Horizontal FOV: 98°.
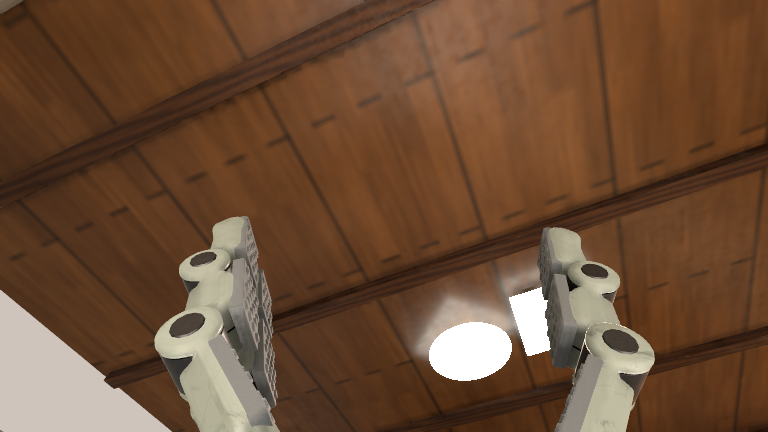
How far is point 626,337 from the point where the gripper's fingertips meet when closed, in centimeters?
8.2

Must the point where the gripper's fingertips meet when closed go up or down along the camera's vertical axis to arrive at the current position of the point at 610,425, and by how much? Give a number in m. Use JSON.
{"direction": "down", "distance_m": 0.029}

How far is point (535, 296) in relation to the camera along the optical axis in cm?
197.6

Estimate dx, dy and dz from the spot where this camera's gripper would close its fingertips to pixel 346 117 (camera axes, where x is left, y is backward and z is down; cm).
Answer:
(18.3, -143.8, -47.8)

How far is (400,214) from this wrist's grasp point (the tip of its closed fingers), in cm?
168.0

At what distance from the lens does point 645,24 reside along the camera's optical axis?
4.700ft

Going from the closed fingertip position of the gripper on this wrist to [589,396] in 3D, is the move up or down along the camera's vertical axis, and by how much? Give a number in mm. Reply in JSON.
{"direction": "down", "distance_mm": 24}

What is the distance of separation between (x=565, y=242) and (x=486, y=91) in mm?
1581

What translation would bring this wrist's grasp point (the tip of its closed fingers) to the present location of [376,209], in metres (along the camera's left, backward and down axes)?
(0.047, -1.661, -0.051)

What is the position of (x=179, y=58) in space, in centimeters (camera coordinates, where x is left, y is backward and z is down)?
(88.2, -145.4, -67.9)

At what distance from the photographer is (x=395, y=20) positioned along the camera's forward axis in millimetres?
1406

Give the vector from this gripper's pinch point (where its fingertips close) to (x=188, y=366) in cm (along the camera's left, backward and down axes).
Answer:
(5.1, 6.8, 1.8)

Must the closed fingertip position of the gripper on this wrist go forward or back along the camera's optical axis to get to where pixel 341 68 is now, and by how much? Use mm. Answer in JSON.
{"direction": "forward", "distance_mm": 1341}

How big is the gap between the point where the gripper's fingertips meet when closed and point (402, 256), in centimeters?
181.9

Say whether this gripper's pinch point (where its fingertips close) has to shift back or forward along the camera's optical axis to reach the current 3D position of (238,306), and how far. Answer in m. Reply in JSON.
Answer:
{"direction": "back", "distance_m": 0.056}

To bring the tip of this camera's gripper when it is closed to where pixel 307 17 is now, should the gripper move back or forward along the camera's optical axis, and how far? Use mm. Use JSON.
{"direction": "forward", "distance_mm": 1250}

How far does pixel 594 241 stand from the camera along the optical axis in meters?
1.929

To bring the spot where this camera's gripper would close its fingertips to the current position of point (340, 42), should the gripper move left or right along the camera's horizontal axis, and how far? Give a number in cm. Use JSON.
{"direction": "left", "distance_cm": 18.4}

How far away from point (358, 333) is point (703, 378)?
101.98 inches

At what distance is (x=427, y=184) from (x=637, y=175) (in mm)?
1090
